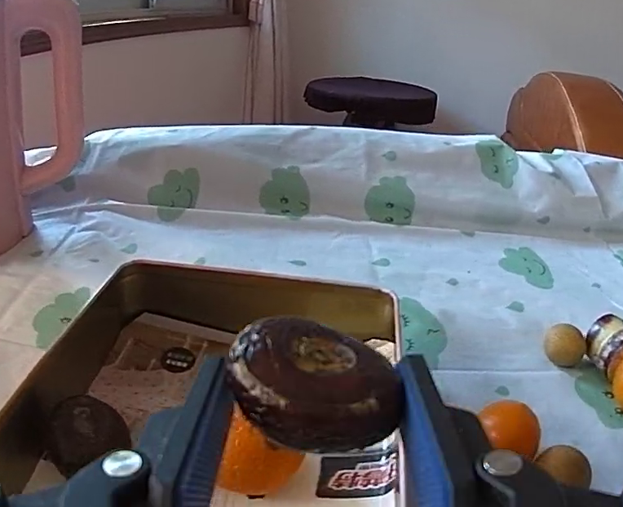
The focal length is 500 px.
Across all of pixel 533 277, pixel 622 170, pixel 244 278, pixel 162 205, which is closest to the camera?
pixel 244 278

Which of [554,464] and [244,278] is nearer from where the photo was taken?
[554,464]

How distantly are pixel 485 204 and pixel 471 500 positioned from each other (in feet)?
1.31

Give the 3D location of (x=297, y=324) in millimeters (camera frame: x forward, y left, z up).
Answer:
(119, 3, -17)

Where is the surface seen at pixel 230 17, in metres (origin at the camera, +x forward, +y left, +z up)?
(2.074, 0.371, 1.073)

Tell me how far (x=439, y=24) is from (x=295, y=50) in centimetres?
77.8

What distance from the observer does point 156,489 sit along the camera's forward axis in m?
0.07

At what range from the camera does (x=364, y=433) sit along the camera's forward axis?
0.10m

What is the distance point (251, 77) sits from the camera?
2.35 m

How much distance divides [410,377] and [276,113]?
2414 mm

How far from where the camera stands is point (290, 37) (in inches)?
98.26

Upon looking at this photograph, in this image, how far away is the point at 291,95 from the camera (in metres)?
2.54

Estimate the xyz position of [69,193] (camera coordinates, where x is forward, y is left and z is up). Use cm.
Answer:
(42.2, 22.4, 5.5)

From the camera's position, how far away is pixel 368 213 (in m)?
0.44

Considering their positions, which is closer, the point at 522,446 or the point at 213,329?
the point at 522,446

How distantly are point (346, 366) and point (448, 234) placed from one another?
32.9cm

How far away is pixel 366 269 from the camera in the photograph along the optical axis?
14.23 inches

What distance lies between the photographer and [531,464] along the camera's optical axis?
0.251 ft

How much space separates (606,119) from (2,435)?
5.034ft

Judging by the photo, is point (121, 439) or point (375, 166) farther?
point (375, 166)

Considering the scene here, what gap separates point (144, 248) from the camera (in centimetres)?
36.5

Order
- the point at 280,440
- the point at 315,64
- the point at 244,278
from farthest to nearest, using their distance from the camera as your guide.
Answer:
the point at 315,64, the point at 244,278, the point at 280,440

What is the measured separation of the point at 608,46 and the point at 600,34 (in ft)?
0.25
